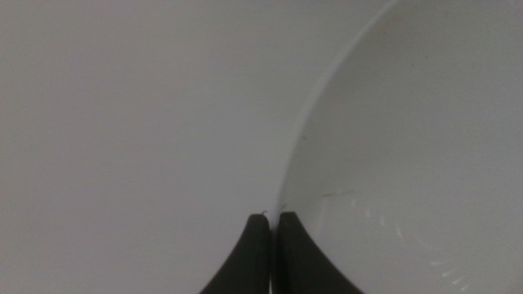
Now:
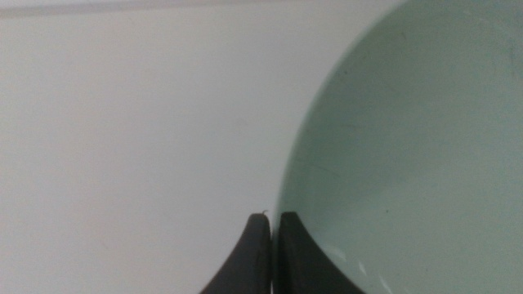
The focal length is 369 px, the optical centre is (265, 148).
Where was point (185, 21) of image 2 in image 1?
out of view
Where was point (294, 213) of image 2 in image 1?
on the gripper
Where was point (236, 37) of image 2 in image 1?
out of view
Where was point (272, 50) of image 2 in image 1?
out of view
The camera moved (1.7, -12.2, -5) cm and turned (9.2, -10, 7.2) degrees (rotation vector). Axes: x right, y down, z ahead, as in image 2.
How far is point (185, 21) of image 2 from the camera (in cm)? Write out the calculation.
In image 1: out of view, so can't triangulate
Depth by eye ≈ 33.6 cm
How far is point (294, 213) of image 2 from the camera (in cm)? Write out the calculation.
In image 1: it moves with the camera, so can't triangulate
Depth by eye ≈ 11.3 cm
